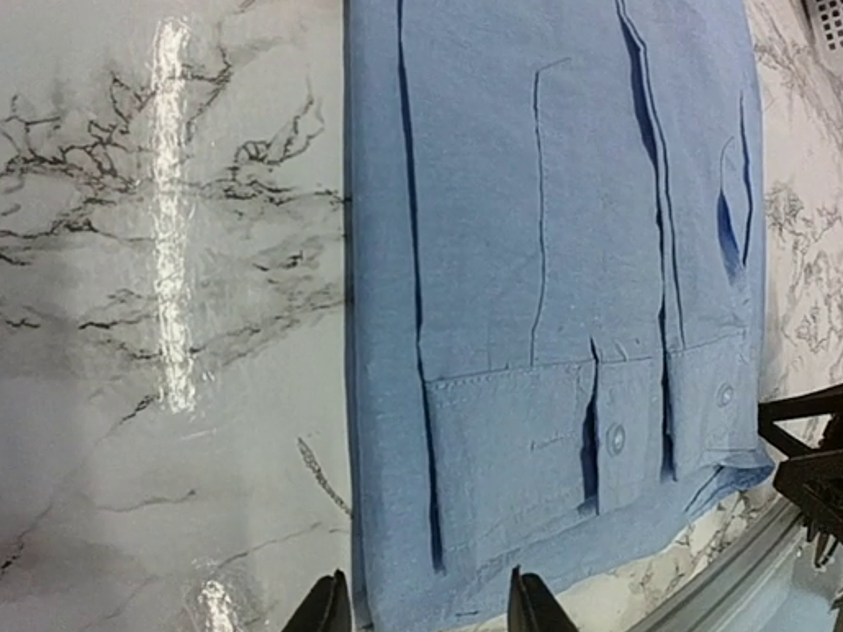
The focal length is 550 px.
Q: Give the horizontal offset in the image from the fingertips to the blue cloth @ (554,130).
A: right by 4.2 cm
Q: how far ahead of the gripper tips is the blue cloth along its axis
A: about 12.4 cm
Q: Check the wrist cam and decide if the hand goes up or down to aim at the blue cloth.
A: up
